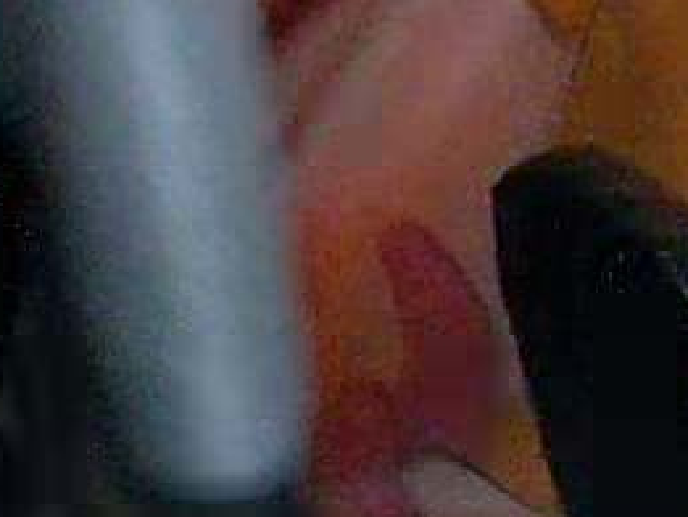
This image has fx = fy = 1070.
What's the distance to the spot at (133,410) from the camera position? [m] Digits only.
0.095
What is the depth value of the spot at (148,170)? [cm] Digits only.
8.5
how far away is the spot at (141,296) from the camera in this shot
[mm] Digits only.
90
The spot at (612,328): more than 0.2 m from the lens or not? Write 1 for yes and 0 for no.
0
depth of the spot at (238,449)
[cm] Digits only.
9.8
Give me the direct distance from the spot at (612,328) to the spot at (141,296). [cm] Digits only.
3.7
